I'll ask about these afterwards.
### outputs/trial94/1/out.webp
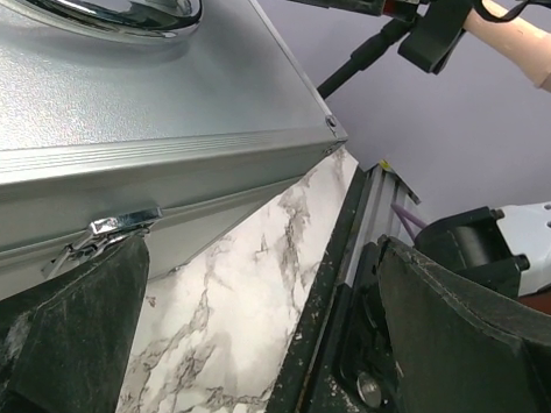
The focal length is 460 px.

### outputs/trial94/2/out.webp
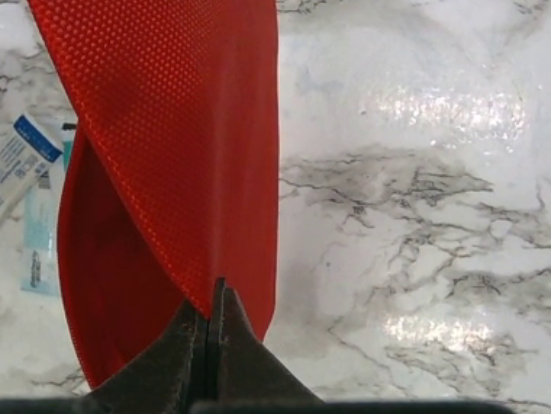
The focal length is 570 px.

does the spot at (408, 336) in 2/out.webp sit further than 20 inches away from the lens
no
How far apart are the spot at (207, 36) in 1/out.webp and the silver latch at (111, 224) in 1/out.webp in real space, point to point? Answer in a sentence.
In the real scene, the spot at (207, 36) in 1/out.webp and the silver latch at (111, 224) in 1/out.webp are separated by 3.7 inches, point to point.
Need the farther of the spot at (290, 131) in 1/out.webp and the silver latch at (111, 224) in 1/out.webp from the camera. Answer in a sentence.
Of the spot at (290, 131) in 1/out.webp and the silver latch at (111, 224) in 1/out.webp, the camera is farther from the spot at (290, 131) in 1/out.webp.
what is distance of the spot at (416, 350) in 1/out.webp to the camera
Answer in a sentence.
The spot at (416, 350) in 1/out.webp lies at roughly 4.4 inches from the camera.
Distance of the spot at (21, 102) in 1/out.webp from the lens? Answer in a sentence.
The range from the camera to the spot at (21, 102) in 1/out.webp is 4.3 inches.
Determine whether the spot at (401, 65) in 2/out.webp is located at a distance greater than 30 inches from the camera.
no
